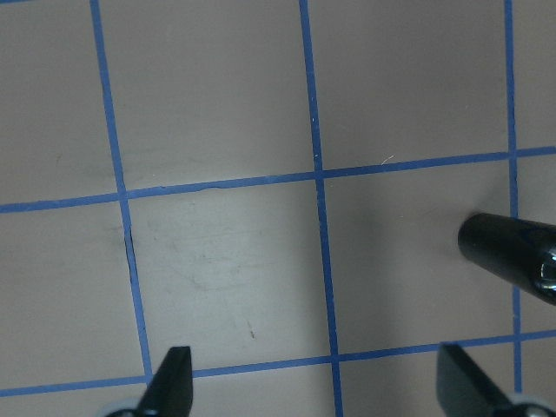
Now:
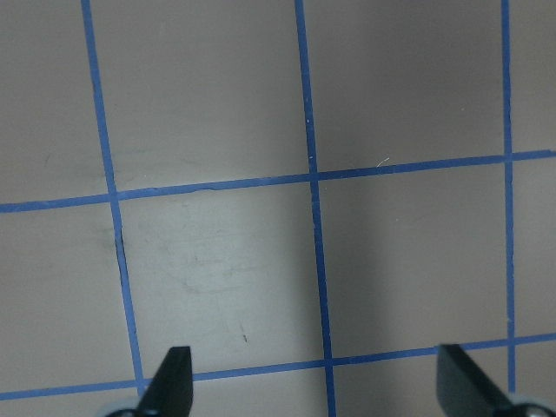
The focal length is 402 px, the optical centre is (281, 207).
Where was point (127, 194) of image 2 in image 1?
[136, 193]
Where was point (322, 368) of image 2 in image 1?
[329, 364]
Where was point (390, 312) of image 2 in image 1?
[396, 308]
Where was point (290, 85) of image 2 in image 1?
[295, 84]
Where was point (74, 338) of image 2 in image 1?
[85, 334]
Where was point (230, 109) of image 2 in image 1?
[236, 109]
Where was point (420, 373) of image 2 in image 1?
[426, 369]
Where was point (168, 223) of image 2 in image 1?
[176, 221]
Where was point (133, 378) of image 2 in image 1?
[142, 374]
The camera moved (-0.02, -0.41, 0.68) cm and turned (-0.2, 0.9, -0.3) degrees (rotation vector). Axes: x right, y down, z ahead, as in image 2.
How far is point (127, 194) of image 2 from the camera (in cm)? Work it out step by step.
Match in image 1: (136, 193)
Lens distortion: small
Without the rotation = (136, 193) rotated by (0.2, -0.9, 0.3) degrees = (129, 191)
Parallax in y = 191 - 194 = -3 px, too small to triangulate
Depth ~ 47.9 cm
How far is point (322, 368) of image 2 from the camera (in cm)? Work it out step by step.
Match in image 1: (329, 364)
Lens distortion: small
Without the rotation = (329, 364) rotated by (0.2, -0.9, 0.3) degrees = (322, 362)
Parallax in y = 362 - 368 = -6 px, too small to triangulate
Depth ~ 51.7 cm
